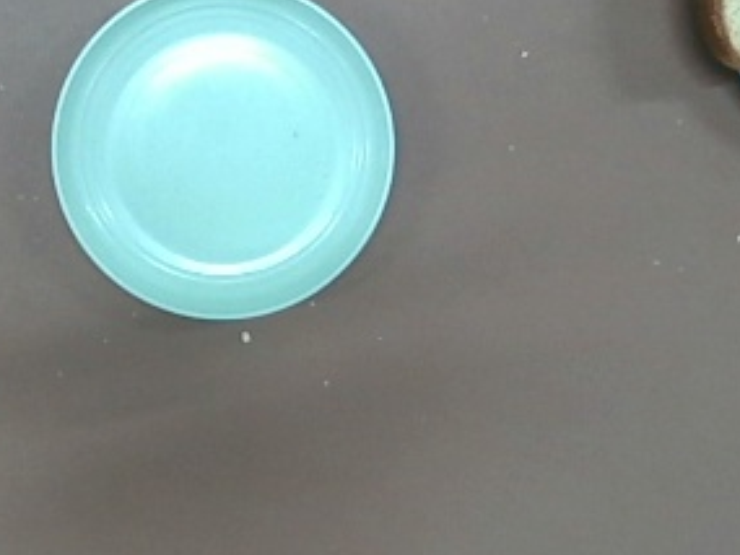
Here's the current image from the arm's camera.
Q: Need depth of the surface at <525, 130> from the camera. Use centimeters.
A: 62.7 centimeters
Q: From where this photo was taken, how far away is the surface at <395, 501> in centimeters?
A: 66.2 centimeters
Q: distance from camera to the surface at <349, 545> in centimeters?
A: 66.3 centimeters
